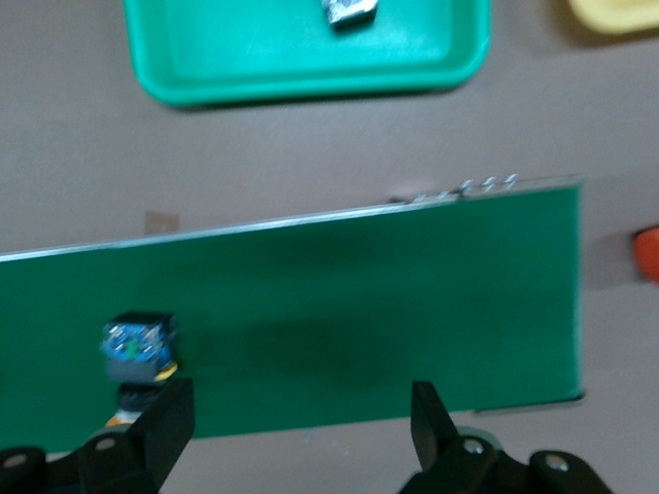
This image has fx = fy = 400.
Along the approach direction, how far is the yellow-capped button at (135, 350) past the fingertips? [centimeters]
9.3 cm.
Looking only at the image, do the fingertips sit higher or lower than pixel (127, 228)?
Lower.
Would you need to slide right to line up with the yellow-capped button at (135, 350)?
No.
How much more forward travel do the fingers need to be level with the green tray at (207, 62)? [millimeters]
161 mm.
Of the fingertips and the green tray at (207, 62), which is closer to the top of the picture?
The green tray at (207, 62).
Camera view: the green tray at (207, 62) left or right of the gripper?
Left.
